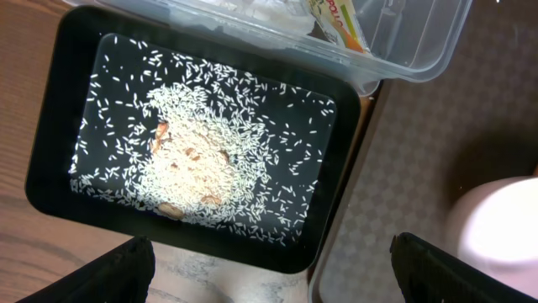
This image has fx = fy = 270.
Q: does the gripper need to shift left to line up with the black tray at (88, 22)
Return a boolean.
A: True
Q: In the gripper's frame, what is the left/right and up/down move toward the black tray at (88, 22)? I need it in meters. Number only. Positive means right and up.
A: [-0.164, 0.070]
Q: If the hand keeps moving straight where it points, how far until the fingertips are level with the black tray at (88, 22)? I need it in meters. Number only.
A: 0.199
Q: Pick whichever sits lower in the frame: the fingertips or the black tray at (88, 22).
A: The fingertips
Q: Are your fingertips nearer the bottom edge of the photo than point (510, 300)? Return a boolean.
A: False
